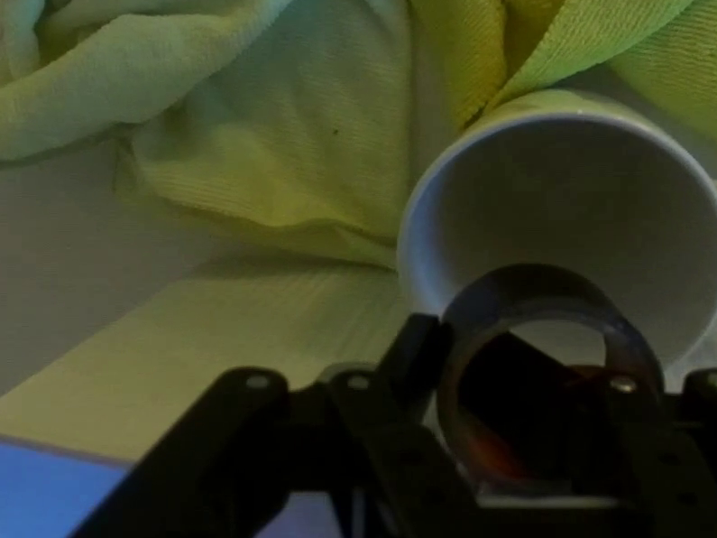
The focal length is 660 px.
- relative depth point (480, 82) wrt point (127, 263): -10.7 cm.
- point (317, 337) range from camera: 23.8 cm.
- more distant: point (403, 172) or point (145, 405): Point (403, 172).
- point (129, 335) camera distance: 24.1 cm.
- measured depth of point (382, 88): 26.7 cm.
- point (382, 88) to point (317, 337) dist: 10.4 cm.
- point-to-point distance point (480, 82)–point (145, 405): 16.0 cm.
